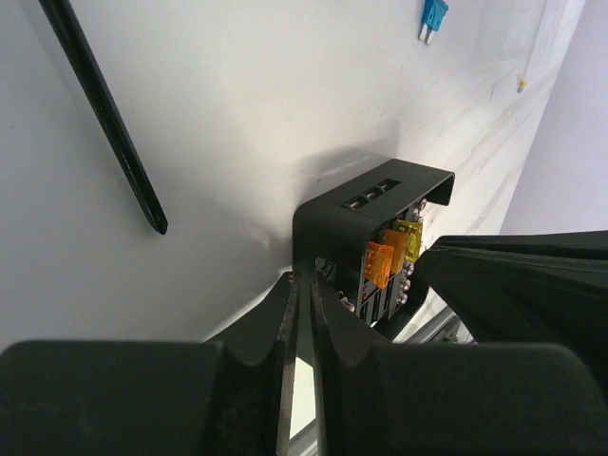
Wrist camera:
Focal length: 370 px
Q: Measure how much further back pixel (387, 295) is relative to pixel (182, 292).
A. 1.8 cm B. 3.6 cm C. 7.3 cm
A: C.
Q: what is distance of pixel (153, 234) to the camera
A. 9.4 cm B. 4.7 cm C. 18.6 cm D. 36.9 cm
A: A.
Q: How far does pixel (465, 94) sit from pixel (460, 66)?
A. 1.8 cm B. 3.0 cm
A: B.
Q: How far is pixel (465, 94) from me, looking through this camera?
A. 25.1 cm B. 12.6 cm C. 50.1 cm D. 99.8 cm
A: A.
